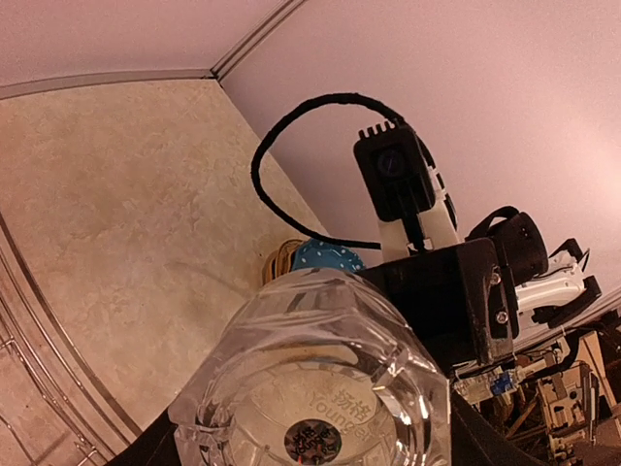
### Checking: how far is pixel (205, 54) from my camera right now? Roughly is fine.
Somewhere near 65 cm.

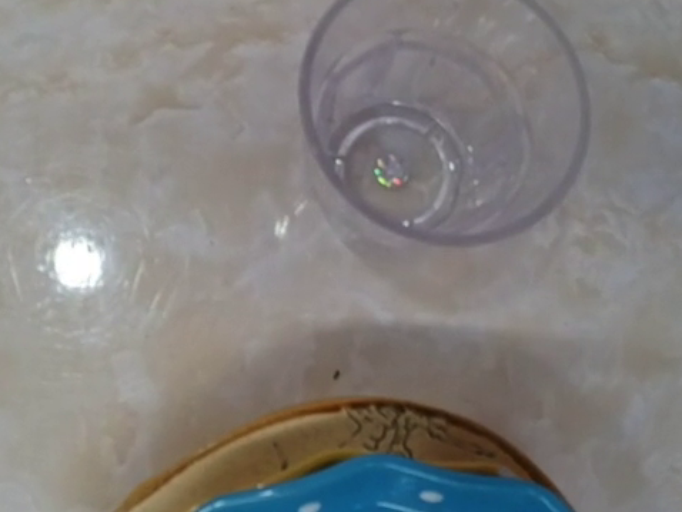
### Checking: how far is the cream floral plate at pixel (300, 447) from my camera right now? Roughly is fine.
Somewhere near 23 cm.

